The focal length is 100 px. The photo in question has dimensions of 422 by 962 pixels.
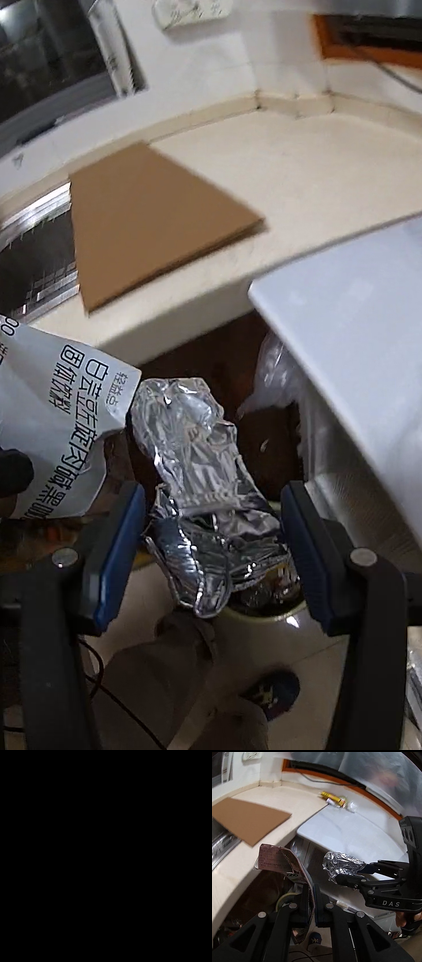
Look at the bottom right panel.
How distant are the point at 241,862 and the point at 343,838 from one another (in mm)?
288

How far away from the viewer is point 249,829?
0.708 feet

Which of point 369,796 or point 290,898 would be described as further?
point 290,898

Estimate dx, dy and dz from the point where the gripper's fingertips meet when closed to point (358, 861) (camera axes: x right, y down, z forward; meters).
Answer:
(0.086, -0.034, 0.038)

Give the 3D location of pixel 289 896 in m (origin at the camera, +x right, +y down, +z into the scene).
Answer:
(-0.198, 0.291, 0.673)

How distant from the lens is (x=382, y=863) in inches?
6.29

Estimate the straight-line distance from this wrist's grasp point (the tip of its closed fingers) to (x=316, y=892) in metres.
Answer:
0.034

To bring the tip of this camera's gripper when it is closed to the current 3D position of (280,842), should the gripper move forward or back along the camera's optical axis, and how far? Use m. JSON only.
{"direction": "forward", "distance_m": 0.108}

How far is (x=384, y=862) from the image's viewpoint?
0.517ft

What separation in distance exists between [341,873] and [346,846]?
0.147 m

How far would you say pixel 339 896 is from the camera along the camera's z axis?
47.3 centimetres

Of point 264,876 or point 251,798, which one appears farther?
point 251,798

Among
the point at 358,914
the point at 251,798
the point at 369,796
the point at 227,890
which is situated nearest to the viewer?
the point at 358,914

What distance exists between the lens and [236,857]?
164mm

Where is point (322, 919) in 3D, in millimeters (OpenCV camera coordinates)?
(5, 47, 65)

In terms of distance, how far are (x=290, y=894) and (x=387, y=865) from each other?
0.643 metres

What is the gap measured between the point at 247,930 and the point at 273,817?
0.971 feet

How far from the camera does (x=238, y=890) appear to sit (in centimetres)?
14.4

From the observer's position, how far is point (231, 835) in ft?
0.633

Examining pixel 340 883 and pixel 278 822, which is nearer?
pixel 340 883

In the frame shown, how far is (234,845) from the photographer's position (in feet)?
0.583

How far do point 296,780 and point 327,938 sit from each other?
1.304m

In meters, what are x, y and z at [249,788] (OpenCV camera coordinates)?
(-0.454, -0.495, 0.454)

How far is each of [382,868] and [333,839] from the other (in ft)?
0.554

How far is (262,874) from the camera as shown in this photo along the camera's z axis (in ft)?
0.919

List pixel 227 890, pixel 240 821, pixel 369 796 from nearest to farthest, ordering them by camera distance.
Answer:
pixel 227 890 < pixel 240 821 < pixel 369 796

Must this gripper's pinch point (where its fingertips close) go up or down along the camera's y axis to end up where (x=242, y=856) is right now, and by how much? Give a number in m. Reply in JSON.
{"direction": "up", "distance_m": 0.044}
